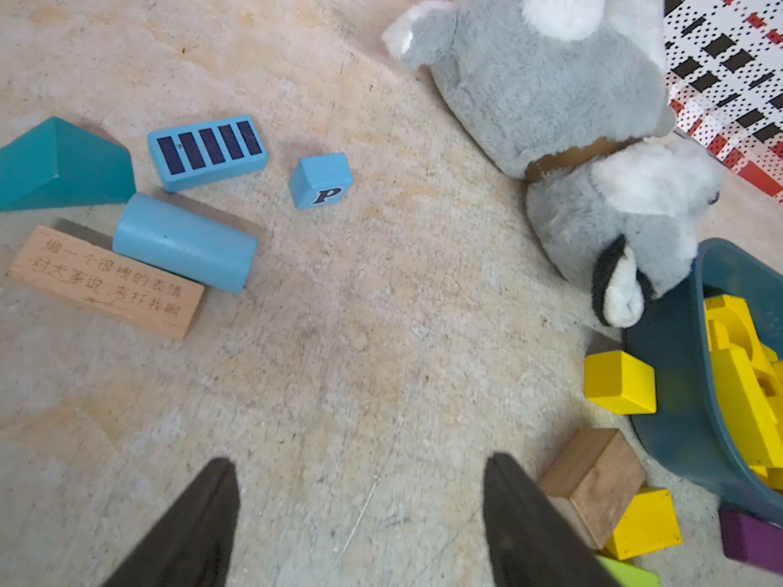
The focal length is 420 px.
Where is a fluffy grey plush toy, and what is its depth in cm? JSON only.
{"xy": [541, 52], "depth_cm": 25.6}
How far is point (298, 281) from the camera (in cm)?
23.9
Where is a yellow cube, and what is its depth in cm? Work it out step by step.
Location: (620, 379)
Opposite edges: (620, 350), (620, 414)
Apparent span = 414 - 350 = 64 px
True span: about 4.1 cm
Depth = focal length * true span / apparent span = 420 * 4.1 / 64 = 26.9 cm
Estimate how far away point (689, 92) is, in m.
0.51
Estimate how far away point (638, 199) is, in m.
0.25
